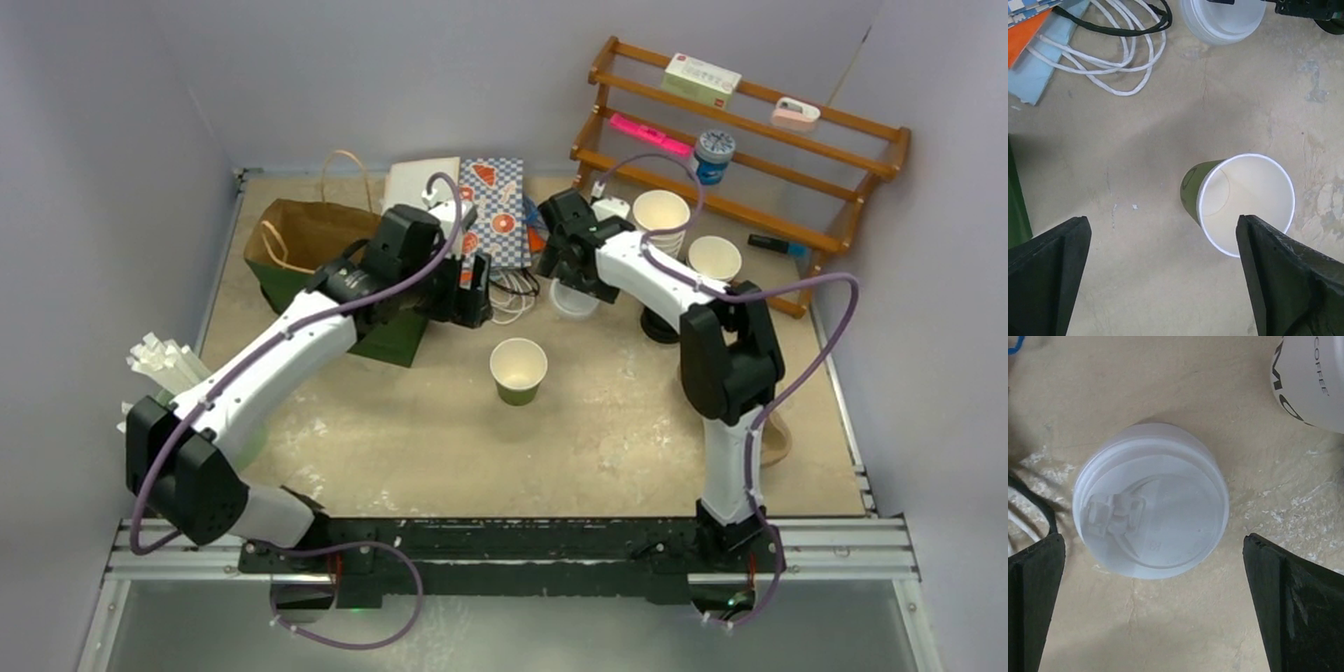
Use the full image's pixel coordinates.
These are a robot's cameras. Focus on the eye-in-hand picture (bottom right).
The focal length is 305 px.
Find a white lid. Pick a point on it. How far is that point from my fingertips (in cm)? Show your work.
Where the fingertips would meet: pixel (1153, 540), depth ≈ 15.0 cm
White lid: pixel (1150, 511), depth ≈ 16.6 cm
Ahead = object depth − fingertip depth = 16.6 − 15.0 = 1.6 cm
Right of the fingertips ≈ -0.2 cm
Down from the fingertips ≈ -1.4 cm
Distance = √(ahead² + right² + down²) = √(1.6² + (-0.2)² + (-1.4)²) = 2.1 cm
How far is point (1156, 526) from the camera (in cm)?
17.0
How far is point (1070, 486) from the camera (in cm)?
21.1
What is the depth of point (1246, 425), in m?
0.19
